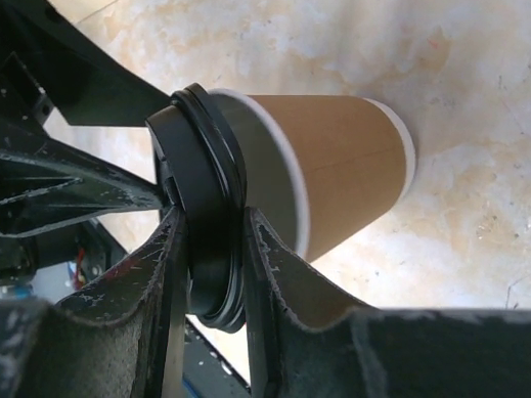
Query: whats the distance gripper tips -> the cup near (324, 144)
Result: About 2.1 inches straight-line.
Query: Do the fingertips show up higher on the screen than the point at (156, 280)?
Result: Yes.
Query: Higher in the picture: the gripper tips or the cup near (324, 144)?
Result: The cup near (324, 144) is higher in the picture.
